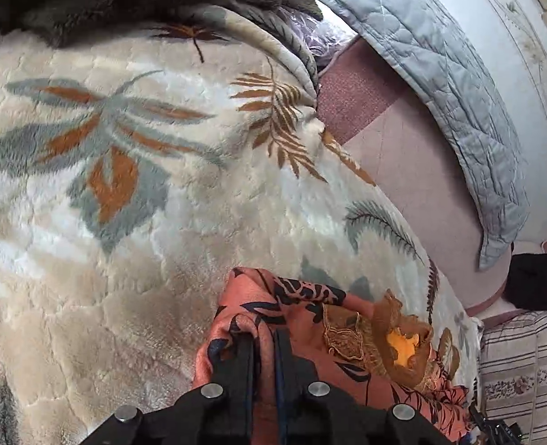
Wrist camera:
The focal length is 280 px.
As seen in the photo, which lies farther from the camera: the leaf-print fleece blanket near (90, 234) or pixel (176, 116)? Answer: pixel (176, 116)
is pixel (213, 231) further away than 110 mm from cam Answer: yes
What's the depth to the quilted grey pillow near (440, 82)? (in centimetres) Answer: ~29.3 cm
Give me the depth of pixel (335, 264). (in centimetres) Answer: ~25.1 cm
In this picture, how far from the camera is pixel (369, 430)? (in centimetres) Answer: ~5.6 cm
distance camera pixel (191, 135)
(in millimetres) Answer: ~183 mm
